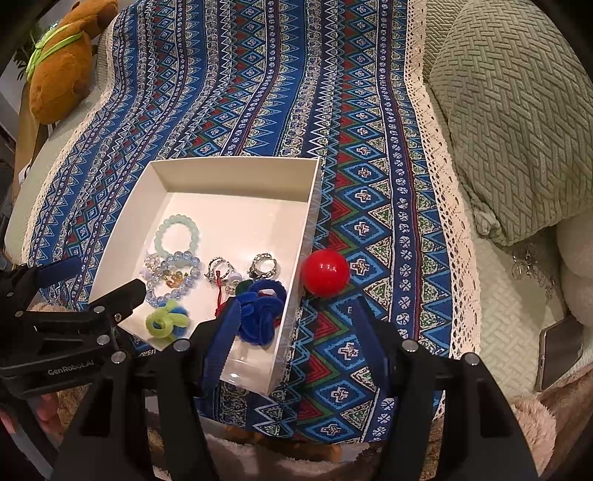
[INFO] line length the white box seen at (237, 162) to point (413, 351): 7.7 in
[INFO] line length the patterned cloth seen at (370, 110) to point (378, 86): 3.5 in
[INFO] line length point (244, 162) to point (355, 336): 6.9 in
